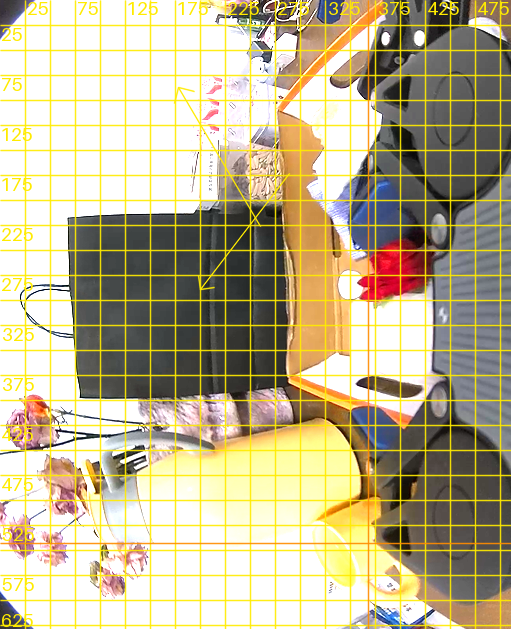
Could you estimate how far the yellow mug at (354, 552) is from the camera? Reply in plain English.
Around 198 mm.

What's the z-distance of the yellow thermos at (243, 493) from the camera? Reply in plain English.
It's 265 mm away.

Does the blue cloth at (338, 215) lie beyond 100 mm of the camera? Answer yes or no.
yes

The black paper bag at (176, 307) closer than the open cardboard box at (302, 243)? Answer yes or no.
no

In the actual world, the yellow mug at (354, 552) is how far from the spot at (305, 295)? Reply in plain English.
Roughly 276 mm.

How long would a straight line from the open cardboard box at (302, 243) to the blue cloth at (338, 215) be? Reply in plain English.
They're about 59 mm apart.

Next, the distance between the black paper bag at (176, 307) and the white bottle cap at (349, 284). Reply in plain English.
Around 226 mm, point to point.

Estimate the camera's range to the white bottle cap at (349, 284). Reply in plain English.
Close to 302 mm.

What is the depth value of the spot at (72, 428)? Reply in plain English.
Estimated at 409 mm.

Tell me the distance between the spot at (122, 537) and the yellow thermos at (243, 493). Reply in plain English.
~154 mm

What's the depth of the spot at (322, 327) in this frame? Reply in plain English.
It's roughly 327 mm from the lens.

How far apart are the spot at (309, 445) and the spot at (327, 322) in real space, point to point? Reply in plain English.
I'd say 148 mm.

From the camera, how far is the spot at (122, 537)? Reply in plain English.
232 mm.

